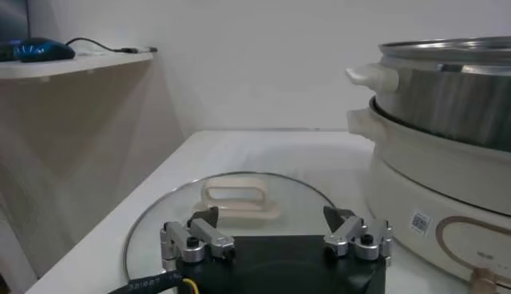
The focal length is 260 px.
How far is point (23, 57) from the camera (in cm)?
43.0
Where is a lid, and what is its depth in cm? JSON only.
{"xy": [238, 187], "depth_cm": 31.9}
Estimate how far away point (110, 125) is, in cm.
75.1
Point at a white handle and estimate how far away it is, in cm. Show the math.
Position in the image: (373, 76)
Endpoints: (349, 78), (398, 78)
Apparent size = 398 - 349 = 49 px
True size ~ 4.8 cm
Distance from the camera = focal length * true size / apparent size = 260 * 4.8 / 49 = 25.5 cm
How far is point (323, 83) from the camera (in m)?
0.64
